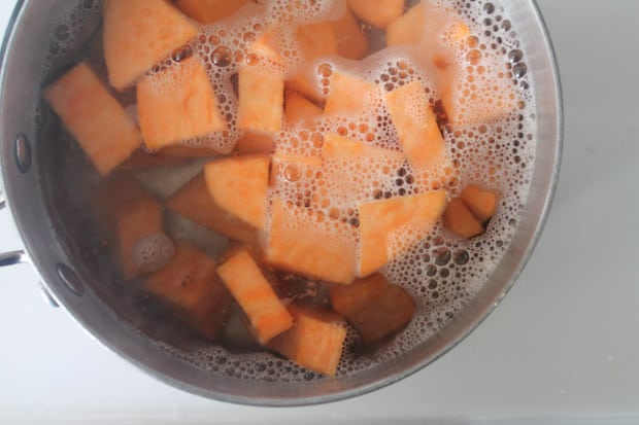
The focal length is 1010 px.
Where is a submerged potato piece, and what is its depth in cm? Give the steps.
Pixel: (94, 117)
Edges: (63, 75), (124, 160)
Span in pixels = sqrt((124 - 63)^2 + (160 - 75)^2) = 105 px
True span: about 3.8 cm
Distance = focal length * true span / span in pixels = 1010 * 3.8 / 105 = 36.6 cm
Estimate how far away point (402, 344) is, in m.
0.37
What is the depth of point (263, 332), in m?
0.37
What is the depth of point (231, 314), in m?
0.37
